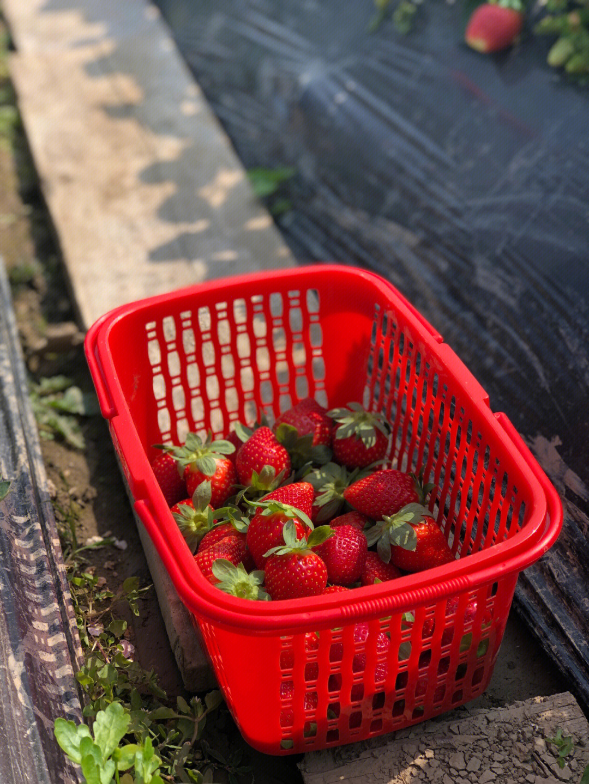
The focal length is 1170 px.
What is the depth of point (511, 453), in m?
0.616
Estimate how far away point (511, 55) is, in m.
0.879
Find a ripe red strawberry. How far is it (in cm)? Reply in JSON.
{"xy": [385, 492], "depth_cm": 66.6}
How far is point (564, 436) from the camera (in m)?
0.724
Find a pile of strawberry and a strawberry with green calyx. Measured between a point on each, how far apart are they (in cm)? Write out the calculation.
Pile of strawberry: at (300, 504), depth ≈ 65.6 cm
Strawberry with green calyx: at (277, 517), depth ≈ 63.1 cm
Difference across the image ≈ 1.3 cm
Depth difference = 65.6 − 63.1 = 2.5 cm
Straight-line distance = √(difference across the image² + depth difference²) = √(1.3² + 2.5²) = 2.8 cm
